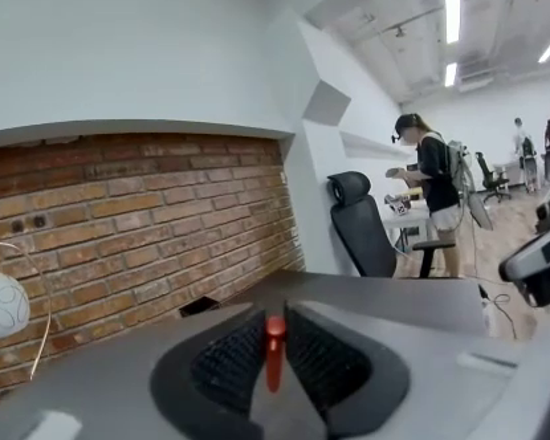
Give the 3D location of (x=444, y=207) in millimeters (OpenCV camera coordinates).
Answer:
(1294, -78, 1269)

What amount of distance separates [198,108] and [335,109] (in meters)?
0.82

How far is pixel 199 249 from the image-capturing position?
0.71 metres

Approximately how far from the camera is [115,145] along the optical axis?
0.51 metres

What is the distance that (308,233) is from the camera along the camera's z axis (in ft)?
3.53

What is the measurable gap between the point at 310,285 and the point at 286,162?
650 mm

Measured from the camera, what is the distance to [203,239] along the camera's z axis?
0.72 meters

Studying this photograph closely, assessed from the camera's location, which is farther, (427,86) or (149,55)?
(427,86)

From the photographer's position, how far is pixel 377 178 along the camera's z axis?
2.44m

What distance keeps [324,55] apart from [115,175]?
1.16m

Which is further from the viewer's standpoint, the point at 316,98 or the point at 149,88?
the point at 316,98

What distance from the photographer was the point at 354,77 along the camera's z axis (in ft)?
6.63

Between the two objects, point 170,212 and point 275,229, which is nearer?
point 170,212

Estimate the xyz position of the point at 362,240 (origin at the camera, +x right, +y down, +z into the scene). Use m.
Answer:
(0.412, 0.100, 0.902)

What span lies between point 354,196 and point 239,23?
3.601ft

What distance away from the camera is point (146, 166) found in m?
0.59

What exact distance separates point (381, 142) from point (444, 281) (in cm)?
216.6

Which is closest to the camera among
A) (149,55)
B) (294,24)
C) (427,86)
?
(149,55)

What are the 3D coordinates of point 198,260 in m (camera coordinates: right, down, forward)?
(-0.281, 0.151, 0.699)

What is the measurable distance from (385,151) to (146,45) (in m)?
3.29

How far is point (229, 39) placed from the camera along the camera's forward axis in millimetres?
711

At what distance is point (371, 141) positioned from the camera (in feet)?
6.34

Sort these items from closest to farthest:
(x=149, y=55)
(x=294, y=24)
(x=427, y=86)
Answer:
1. (x=149, y=55)
2. (x=294, y=24)
3. (x=427, y=86)
